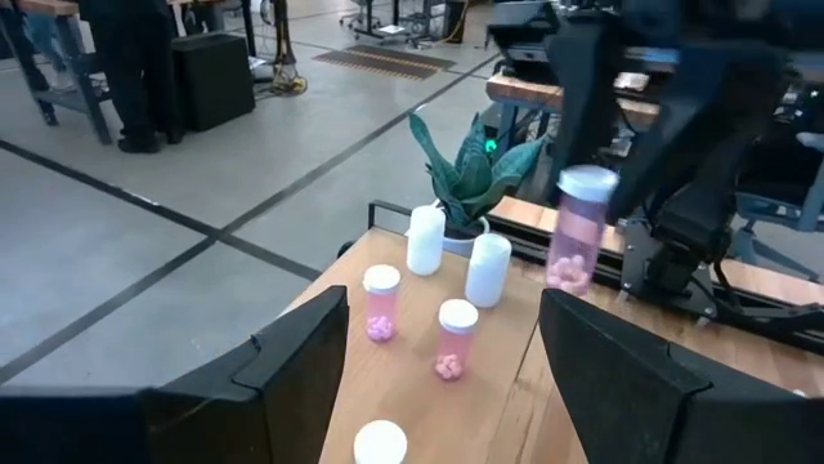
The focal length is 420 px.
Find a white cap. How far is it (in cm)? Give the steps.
Position in the image: (381, 437)
Endpoints: (354, 442), (406, 442)
Apparent size = 406 − 354 = 52 px
Physical size ≈ 2.6 cm
Distance from the camera = focal length × physical size / apparent size = 420 × 2.6 / 52 = 21.0 cm
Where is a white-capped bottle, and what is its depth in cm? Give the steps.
Position in the image: (428, 223)
Endpoints: (426, 206), (426, 275)
Apparent size = 275 − 206 = 69 px
Physical size ≈ 6.6 cm
Distance from the camera = focal length × physical size / apparent size = 420 × 6.6 / 69 = 40.2 cm
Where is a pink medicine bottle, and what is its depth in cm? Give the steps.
Position in the image: (587, 182)
Endpoints: (557, 222), (602, 234)
Apparent size = √((602 − 557)² + (234 − 222)²) = 47 px
Physical size ≈ 2.2 cm
Distance from the camera = focal length × physical size / apparent size = 420 × 2.2 / 47 = 19.7 cm
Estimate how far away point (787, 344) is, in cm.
55.8
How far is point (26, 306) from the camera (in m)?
1.573
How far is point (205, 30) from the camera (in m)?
3.382
